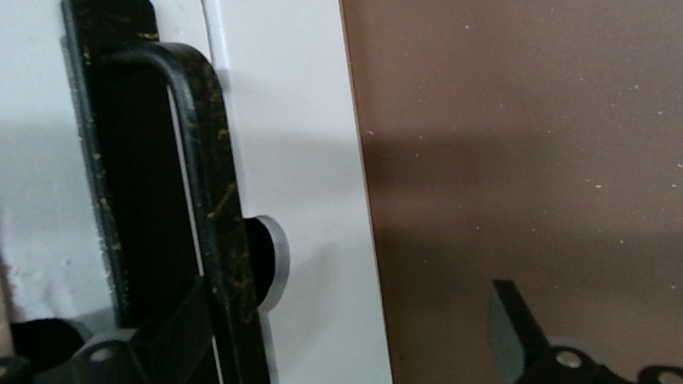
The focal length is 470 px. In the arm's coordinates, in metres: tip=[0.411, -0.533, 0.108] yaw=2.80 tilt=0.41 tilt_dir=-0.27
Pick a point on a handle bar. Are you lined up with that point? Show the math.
Handle bar: pixel (198, 184)
Spot straight below the gripper: (445, 212)
Error right in the image ≈ -0.022 m
Error up in the image ≈ 0.053 m
Image right, in the arm's axes = (cos(yaw), sin(yaw)) = (cos(2.80), sin(2.80)) = (-0.942, 0.335)
Image up, in the arm's axes = (-sin(yaw), cos(yaw)) = (-0.335, -0.942)
Move = error right × image right + error up × image up = -0.022 × (-0.942, 0.335) + 0.053 × (-0.335, -0.942) = (0.003, -0.057) m
New position = tip + move = (0.411, -0.533) + (0.003, -0.057) = (0.414, -0.590) m
Distance to move = √(0.003² + (-0.057)²) = 0.057 m
Lined up (within 0.02 m)? 0.057 ≥ 0.02, so no
